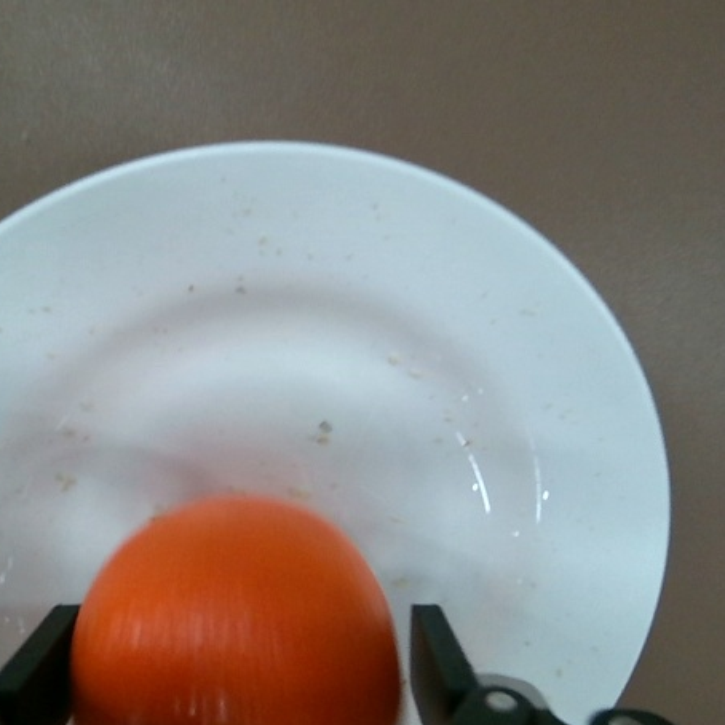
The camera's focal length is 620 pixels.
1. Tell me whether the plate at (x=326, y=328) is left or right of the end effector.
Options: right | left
right
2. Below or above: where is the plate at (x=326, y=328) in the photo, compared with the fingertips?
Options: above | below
above
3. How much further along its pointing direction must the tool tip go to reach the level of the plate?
1.1 centimetres
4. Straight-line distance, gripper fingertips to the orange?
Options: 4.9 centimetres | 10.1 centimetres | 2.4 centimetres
4.9 centimetres
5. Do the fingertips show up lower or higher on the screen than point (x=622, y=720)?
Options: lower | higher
higher
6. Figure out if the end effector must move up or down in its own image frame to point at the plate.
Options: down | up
up
